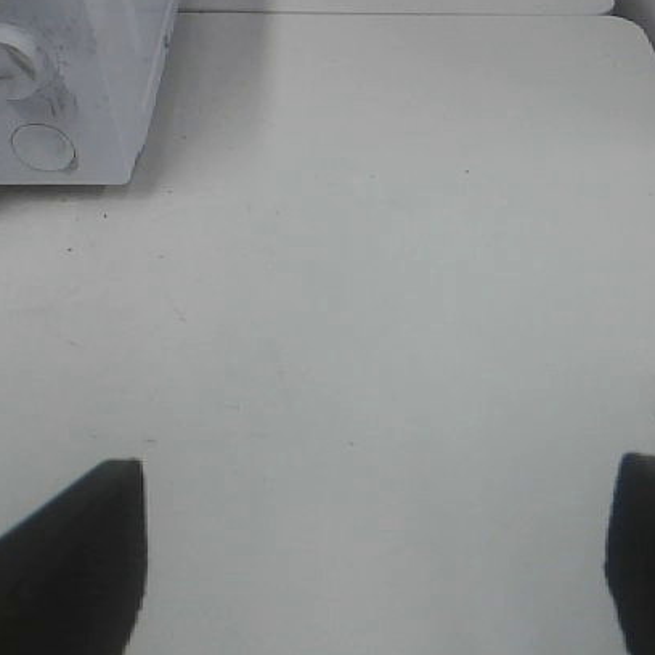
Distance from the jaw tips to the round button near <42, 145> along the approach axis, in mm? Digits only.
390

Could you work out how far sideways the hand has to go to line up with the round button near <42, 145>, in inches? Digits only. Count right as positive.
-7.6

